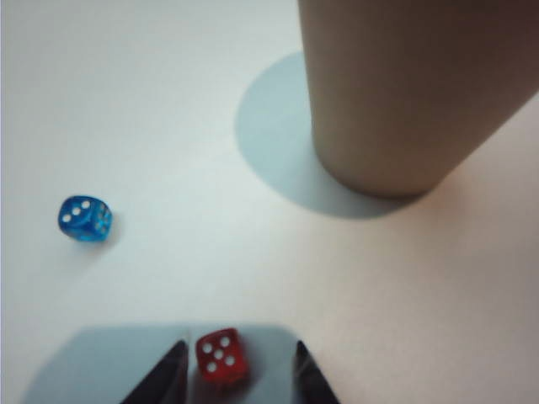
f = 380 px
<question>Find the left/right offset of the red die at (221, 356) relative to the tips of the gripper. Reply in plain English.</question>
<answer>0.2 inches left, approximately.</answer>
